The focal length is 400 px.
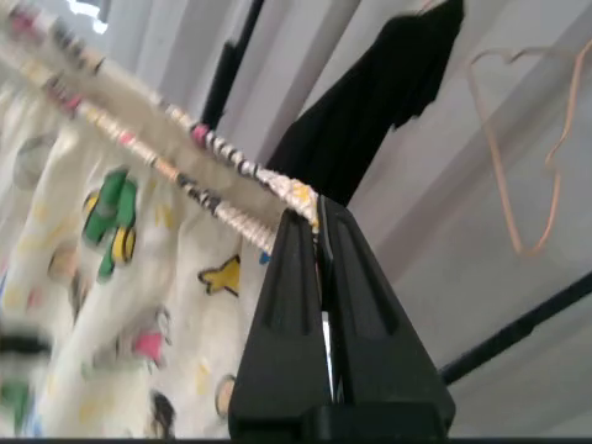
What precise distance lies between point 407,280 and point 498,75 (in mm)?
576

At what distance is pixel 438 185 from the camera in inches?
40.87

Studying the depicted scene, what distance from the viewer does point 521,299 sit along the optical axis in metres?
0.96

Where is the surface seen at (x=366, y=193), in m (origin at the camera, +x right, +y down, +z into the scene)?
(0.209, -0.087, 1.195)

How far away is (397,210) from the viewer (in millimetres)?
1138

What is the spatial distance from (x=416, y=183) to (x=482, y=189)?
170 mm

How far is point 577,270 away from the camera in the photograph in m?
0.86

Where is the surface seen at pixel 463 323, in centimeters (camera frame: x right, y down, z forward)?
(44.3, 26.9, 107.6)

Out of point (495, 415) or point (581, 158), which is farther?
point (495, 415)

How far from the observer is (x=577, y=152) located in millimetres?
815

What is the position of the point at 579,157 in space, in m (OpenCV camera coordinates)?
(0.566, -0.130, 0.815)

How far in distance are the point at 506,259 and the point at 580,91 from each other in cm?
38.7

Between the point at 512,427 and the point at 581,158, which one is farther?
the point at 512,427

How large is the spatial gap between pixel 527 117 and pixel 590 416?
68.3cm

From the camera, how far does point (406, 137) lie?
105.8cm

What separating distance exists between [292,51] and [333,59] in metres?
0.16

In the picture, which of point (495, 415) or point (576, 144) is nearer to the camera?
point (576, 144)

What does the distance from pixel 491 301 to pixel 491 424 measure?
1.137ft

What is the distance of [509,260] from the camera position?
3.148ft

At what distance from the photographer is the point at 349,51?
1115 mm

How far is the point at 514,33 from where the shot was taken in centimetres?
83.2
